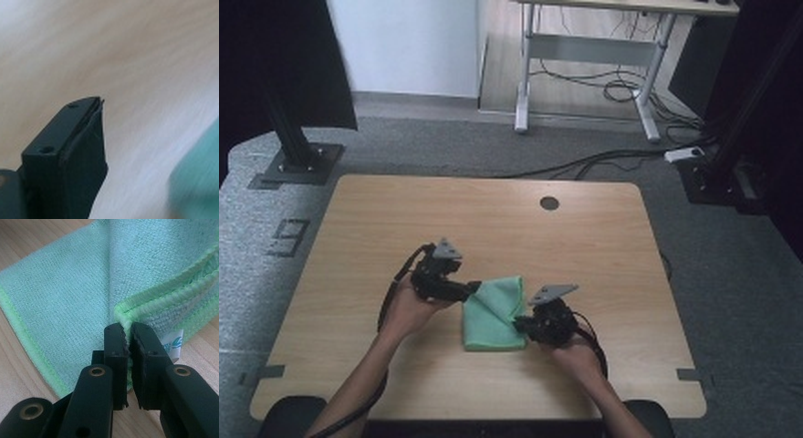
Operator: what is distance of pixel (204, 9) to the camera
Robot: 21.9 centimeters
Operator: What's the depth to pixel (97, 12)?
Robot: 22.8 centimeters
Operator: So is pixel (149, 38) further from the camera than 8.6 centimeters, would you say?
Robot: yes
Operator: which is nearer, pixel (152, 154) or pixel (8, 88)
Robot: pixel (152, 154)
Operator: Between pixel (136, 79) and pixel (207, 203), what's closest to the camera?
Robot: pixel (207, 203)
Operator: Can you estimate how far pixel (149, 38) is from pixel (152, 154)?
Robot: 8.1 centimeters
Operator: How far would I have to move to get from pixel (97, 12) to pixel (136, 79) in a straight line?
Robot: 6.1 centimeters
